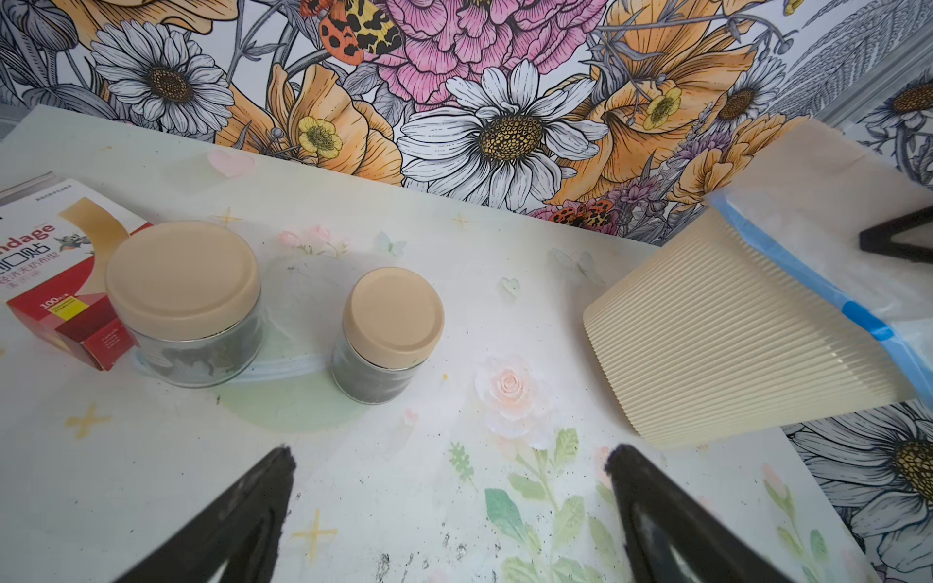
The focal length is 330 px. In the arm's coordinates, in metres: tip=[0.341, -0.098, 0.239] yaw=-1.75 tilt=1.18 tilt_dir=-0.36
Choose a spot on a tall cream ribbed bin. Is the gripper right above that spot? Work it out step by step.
Tall cream ribbed bin: at (727, 353)
Where the gripper would land: (342, 526)
Gap right in the image ≈ 0.328 m
Gap up in the image ≈ 0.132 m
Image right, in the arm's axes = (cos(yaw), sin(yaw)) = (cos(-1.75), sin(-1.75)) = (-0.178, -0.984)
Image up, in the arm's axes = (-sin(yaw), cos(yaw)) = (0.984, -0.178)
Move = gap right × image right + gap up × image up = 0.328 × (-0.178, -0.984) + 0.132 × (0.984, -0.178) = (0.072, -0.346) m
Goal = tip + move = (0.341, -0.098) + (0.072, -0.346) = (0.413, -0.444) m
Distance to move = √(0.072² + (-0.346)²) = 0.353 m
Lined up (within 0.02 m)? 0.353 ≥ 0.02, so no
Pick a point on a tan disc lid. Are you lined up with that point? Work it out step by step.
Tan disc lid: at (393, 312)
Where the gripper would land: (342, 526)
Gap right in the image ≈ -0.001 m
Gap up in the image ≈ 0.128 m
Image right, in the arm's axes = (cos(yaw), sin(yaw)) = (cos(-1.75), sin(-1.75)) = (-0.178, -0.984)
Image up, in the arm's axes = (-sin(yaw), cos(yaw)) = (0.984, -0.178)
Move = gap right × image right + gap up × image up = -0.001 × (-0.178, -0.984) + 0.128 × (0.984, -0.178) = (0.126, -0.022) m
Goal = tip + move = (0.341, -0.098) + (0.126, -0.022) = (0.467, -0.120) m
Distance to move = √(0.126² + (-0.022)²) = 0.128 m
Lined up (within 0.02 m)? 0.128 ≥ 0.02, so no
